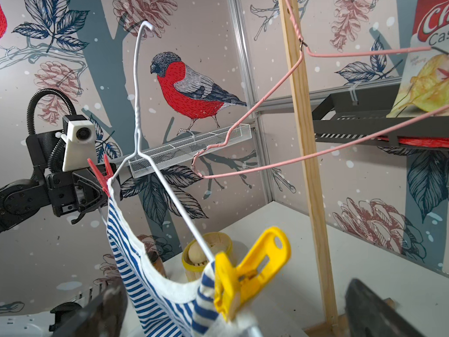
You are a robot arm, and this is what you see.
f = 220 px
Q1. If the small red plastic clothespin @ x=104, y=178 were spun around to face directly away from the yellow clothespin @ x=264, y=250, which side of the picture would it be facing, left or right?
A1. Left

Q2. Is less or more of the small red plastic clothespin @ x=104, y=178 found on the photo's right half than on its left half?
A2. Less

Q3. If the robot collected items in top-down order as shown in the photo, which of the yellow clothespin @ x=264, y=250 or the small red plastic clothespin @ x=104, y=178 would be collected earlier?
A3. The small red plastic clothespin

